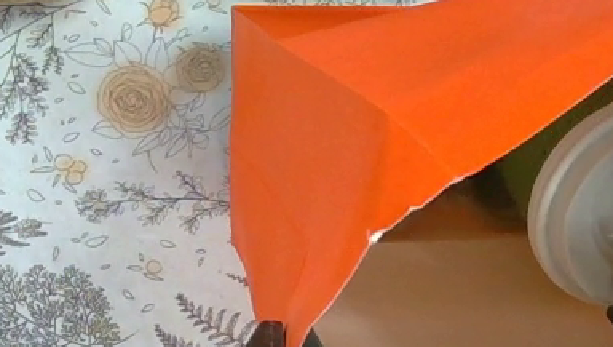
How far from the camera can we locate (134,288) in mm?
351

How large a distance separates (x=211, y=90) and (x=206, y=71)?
0.038 ft

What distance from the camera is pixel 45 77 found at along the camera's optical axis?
371 mm

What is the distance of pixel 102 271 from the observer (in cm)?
34.9

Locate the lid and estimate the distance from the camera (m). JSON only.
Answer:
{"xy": [609, 216], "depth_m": 0.231}

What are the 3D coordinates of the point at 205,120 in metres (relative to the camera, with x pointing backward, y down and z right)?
(-0.386, -0.029, -0.056)

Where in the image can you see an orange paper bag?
[369, 122]

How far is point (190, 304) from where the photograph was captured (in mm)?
356

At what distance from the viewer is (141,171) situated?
0.37 metres

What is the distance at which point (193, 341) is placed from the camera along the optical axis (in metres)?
0.35

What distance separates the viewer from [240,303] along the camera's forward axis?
36.3 cm

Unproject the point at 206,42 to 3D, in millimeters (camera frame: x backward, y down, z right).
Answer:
(-400, -74, -57)

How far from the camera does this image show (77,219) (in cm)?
35.3

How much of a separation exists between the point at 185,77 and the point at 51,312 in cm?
14.7
